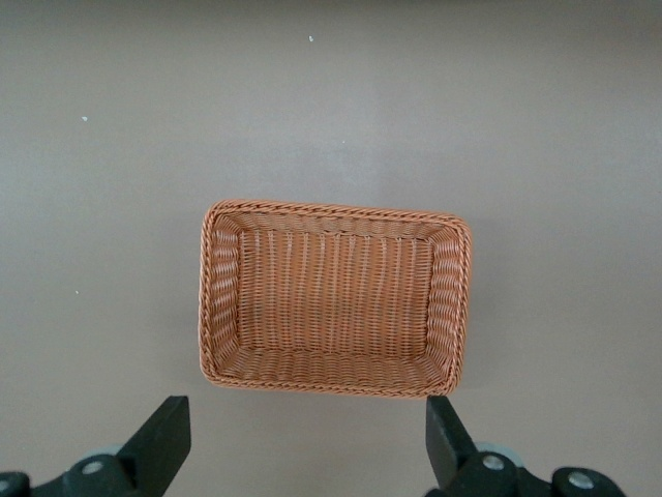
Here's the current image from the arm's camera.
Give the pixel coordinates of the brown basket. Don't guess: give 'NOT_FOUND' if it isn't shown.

(x=336, y=212)

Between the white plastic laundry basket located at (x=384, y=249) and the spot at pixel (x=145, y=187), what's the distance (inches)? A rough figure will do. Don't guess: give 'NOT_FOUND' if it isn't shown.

NOT_FOUND

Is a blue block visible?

No.

